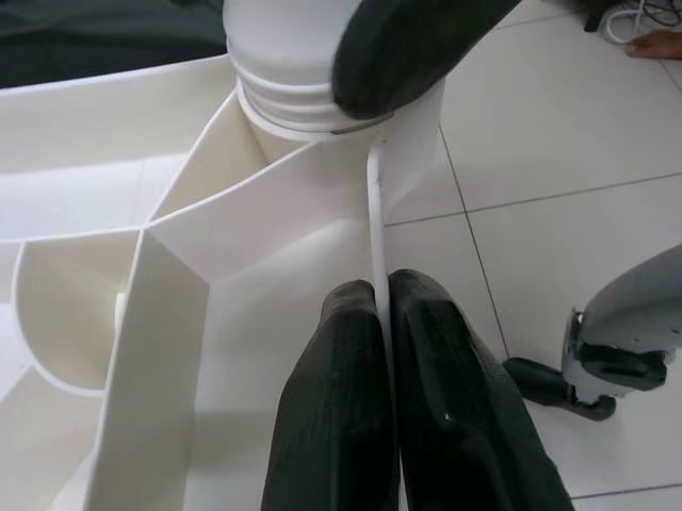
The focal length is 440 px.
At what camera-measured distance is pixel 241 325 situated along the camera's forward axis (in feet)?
0.510

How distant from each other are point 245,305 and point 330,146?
0.225 ft

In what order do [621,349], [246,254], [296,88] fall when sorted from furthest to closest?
[621,349] → [246,254] → [296,88]

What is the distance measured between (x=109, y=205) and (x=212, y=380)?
109 millimetres

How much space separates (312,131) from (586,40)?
1.203 metres

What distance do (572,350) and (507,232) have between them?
1.408 ft

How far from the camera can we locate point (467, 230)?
0.918m

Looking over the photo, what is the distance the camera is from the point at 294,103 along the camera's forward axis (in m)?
0.113

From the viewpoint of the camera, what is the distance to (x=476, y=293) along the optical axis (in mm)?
849

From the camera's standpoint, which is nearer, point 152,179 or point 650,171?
point 152,179

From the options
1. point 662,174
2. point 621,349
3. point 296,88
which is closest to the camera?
point 296,88

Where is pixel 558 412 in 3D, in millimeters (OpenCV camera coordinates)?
(329, 249, 674)

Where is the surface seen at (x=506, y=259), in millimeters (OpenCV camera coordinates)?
(313, 13, 853)

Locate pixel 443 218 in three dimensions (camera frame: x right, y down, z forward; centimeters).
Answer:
(21.0, -7.3, 94.6)

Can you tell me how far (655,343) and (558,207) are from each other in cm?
54.8

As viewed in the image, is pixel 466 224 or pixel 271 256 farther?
pixel 466 224

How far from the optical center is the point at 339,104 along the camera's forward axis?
10.0 centimetres

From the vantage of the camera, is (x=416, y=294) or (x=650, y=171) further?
(x=650, y=171)

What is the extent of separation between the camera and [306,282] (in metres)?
0.150

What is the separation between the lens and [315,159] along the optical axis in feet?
0.417

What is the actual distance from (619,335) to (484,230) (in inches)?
20.14

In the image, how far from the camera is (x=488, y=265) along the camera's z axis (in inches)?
33.72

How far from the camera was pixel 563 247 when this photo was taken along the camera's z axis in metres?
0.834
